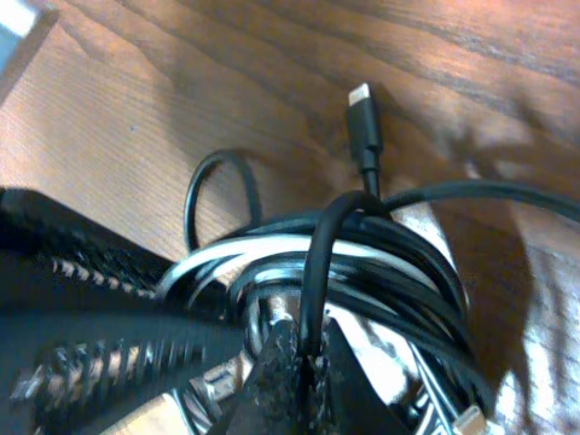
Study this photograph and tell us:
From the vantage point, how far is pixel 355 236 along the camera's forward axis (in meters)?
0.100

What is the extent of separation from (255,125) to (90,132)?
14.1 centimetres

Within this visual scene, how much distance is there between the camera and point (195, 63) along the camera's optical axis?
0.176 meters

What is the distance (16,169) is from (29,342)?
31.1 cm

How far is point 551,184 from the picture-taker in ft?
0.329

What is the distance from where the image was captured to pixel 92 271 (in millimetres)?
127

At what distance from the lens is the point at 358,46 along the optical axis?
12.7 cm

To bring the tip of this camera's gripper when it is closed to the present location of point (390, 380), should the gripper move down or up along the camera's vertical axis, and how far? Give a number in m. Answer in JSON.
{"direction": "down", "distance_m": 0.023}

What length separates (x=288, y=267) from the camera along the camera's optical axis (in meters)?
0.109

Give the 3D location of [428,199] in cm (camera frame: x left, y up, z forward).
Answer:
(-4.2, 0.5, 11.8)

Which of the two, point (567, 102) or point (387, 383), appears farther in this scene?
point (387, 383)

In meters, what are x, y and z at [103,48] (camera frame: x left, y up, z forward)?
(0.104, 0.094, 0.220)

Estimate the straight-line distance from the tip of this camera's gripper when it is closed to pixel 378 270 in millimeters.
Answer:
30

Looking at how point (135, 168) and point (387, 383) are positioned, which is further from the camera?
point (135, 168)

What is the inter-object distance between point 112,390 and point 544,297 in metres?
0.123

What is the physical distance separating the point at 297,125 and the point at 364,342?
0.274 feet

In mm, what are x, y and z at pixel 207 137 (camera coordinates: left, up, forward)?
(37, 37, 179)

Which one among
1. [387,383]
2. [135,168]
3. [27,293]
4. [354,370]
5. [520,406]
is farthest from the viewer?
[135,168]

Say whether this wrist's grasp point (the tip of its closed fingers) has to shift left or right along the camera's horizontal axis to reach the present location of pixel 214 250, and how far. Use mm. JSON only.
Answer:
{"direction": "left", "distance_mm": 24}

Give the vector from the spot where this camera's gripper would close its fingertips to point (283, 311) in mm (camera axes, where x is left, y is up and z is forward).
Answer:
(5, 0, 50)

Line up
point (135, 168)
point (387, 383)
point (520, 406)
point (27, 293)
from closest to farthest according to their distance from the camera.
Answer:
1. point (27, 293)
2. point (520, 406)
3. point (387, 383)
4. point (135, 168)

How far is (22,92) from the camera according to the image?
0.300 meters

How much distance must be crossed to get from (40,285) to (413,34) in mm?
121

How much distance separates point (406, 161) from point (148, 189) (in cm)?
14.9

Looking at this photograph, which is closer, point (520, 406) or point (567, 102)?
point (567, 102)

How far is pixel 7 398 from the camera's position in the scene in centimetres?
9.2

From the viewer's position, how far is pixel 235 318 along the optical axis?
12.7cm
